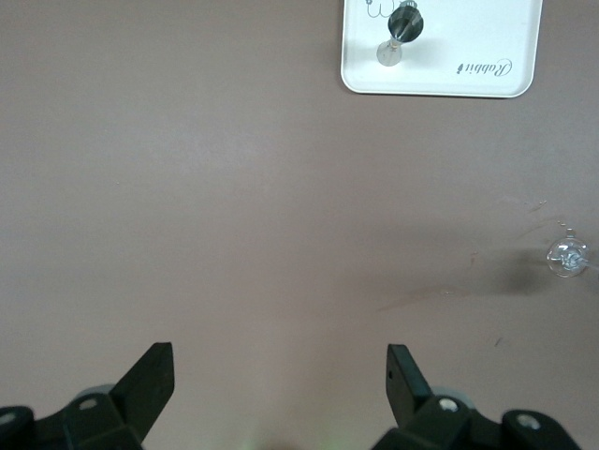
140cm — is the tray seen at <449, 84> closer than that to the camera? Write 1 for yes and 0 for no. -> 1
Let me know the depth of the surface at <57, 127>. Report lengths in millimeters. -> 630mm.
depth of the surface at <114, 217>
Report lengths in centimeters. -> 64.8cm.
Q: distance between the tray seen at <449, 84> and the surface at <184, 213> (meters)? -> 0.498m.
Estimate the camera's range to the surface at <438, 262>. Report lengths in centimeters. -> 63.4cm.
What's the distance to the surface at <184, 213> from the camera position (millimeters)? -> 641mm.
